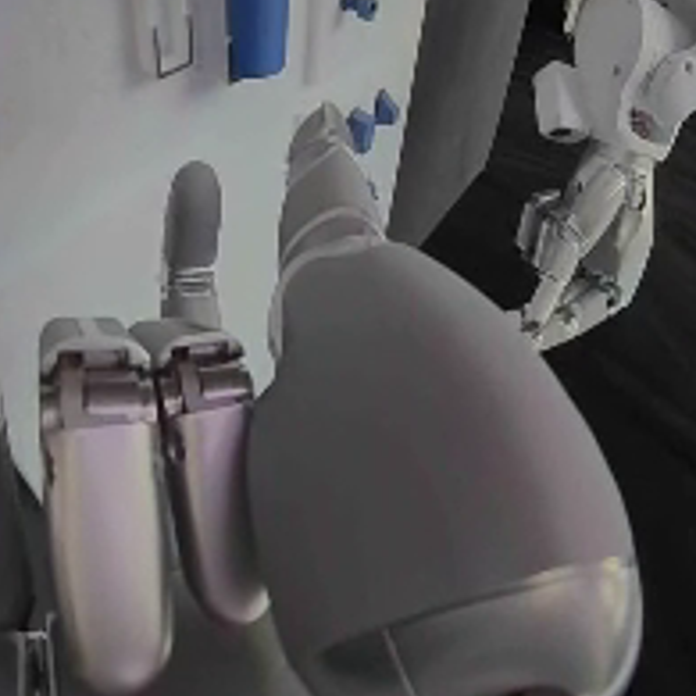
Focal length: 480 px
- depth of the point at (505, 23) relative to the point at (140, 223), how much more
- 14.8 in.
- what is distance of the point at (348, 1) to the camera
- 10.4 in.
- From the camera, how far is the point at (687, 80)?
- 11.6 in.
